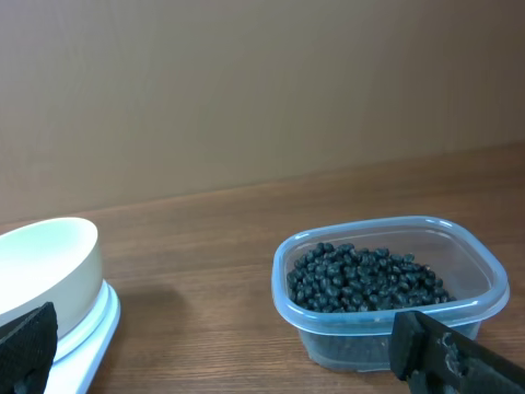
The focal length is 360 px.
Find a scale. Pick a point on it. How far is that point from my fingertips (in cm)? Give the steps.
Where the fingertips would meet: at (228, 326), depth ≈ 9.5 cm
Scale: at (83, 345), depth ≈ 32.4 cm
Ahead = object depth − fingertip depth = 32.4 − 9.5 = 22.9 cm
Right of the fingertips ≈ -13.4 cm
Down from the fingertips ≈ 10.2 cm
Straight-line distance = √(ahead² + right² + down²) = √(22.9² + (-13.4)² + 10.2²) = 28.4 cm
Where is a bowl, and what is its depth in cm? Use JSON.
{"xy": [34, 267], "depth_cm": 40.5}
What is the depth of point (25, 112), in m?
0.620
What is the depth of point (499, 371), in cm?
6.3
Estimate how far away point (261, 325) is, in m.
0.336
